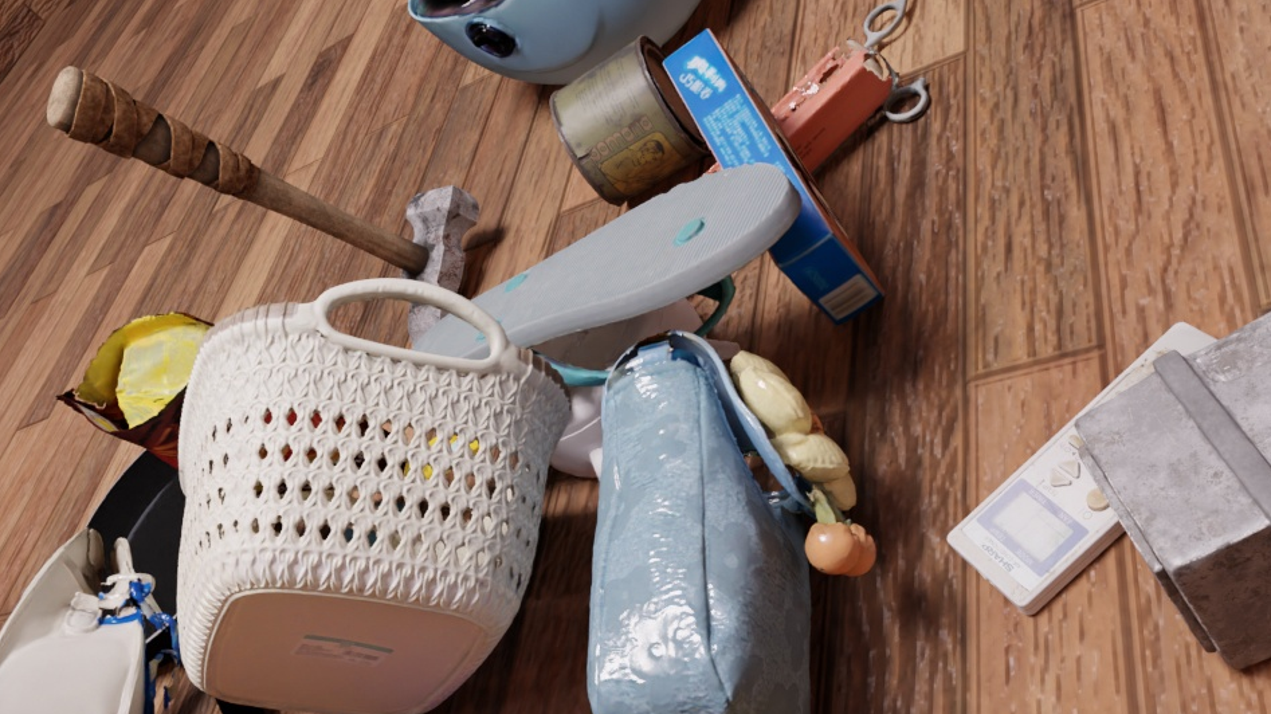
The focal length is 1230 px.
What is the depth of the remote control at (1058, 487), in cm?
50.3
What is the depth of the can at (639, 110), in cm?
83.0
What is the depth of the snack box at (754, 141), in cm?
65.5
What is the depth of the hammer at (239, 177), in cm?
81.7
